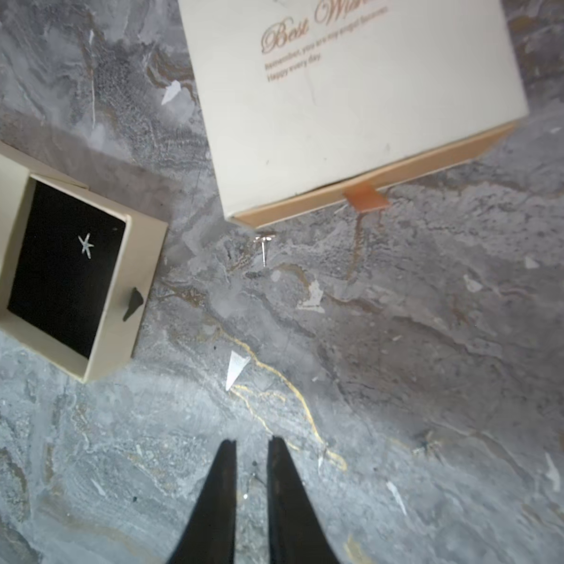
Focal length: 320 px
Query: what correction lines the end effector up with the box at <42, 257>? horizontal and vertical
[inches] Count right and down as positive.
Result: -4.3, -1.0
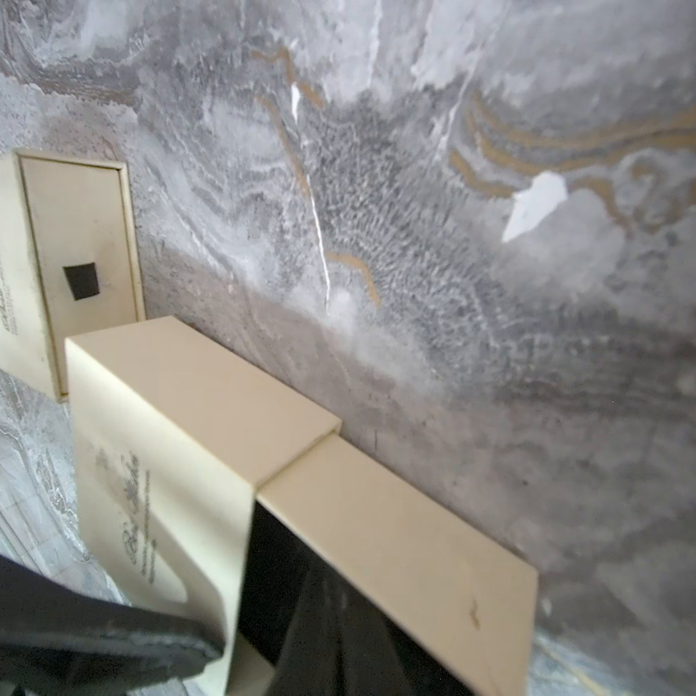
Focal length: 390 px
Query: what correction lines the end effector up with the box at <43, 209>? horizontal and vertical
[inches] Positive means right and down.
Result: -3.9, -2.7
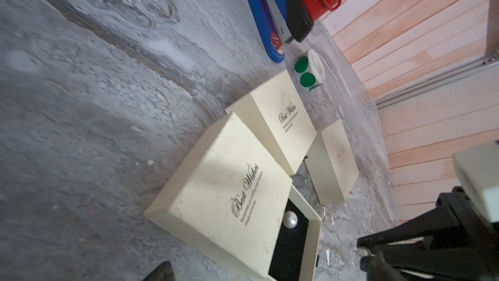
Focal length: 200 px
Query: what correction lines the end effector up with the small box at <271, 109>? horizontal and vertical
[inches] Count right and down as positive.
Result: 0.0, -1.6
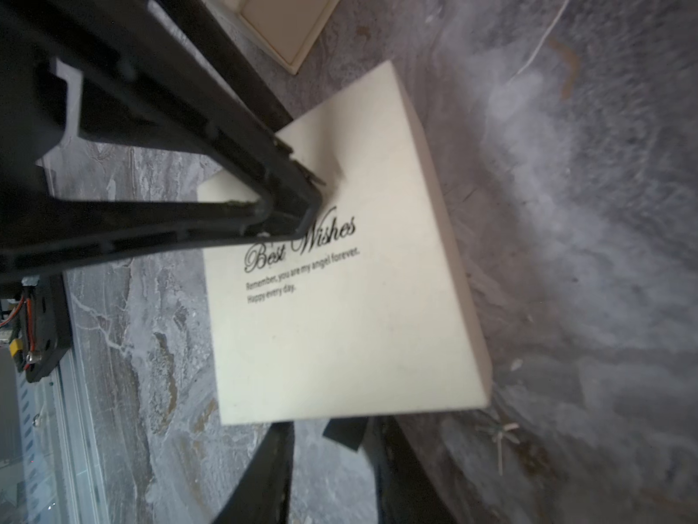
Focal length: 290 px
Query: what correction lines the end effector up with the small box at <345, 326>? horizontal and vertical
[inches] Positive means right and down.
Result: 0.1, -1.6
